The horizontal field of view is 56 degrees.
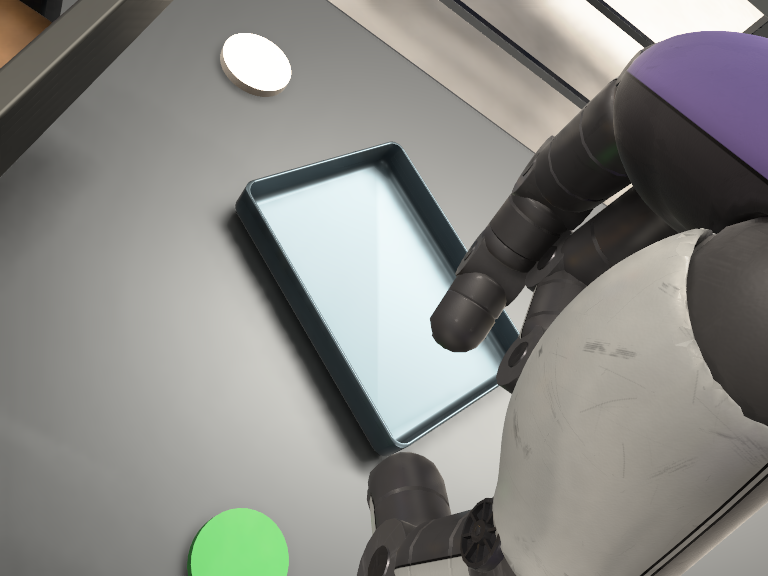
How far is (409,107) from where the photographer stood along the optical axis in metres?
0.69

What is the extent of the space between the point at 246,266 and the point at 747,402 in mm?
438

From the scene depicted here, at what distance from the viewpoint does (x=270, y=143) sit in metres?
0.58

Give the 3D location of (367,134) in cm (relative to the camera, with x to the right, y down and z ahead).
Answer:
(-1.5, -13.7, 64.3)

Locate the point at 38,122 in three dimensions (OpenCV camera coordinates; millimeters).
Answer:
(-153, -73, 320)

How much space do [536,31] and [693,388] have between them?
94.02 inches

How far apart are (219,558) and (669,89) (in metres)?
0.36

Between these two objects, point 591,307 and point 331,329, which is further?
point 331,329

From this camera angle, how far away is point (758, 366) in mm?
114

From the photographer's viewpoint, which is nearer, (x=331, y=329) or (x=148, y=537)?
(x=148, y=537)

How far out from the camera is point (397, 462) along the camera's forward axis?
250 millimetres

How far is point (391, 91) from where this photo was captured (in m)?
0.68

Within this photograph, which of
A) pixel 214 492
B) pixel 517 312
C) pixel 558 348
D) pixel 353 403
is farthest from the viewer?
pixel 517 312

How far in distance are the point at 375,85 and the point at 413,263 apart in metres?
0.19

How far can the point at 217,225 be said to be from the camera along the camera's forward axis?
1.730 feet

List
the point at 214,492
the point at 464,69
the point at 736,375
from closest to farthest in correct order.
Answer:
1. the point at 736,375
2. the point at 214,492
3. the point at 464,69

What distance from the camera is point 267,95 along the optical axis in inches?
23.72

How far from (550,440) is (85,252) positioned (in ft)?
1.33

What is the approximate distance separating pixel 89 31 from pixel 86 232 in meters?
0.19

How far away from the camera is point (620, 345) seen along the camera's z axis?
5.03 inches

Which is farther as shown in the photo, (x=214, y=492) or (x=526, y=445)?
(x=214, y=492)

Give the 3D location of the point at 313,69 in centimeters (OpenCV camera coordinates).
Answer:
(-6.3, -19.6, 64.5)

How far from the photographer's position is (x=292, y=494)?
46.8cm
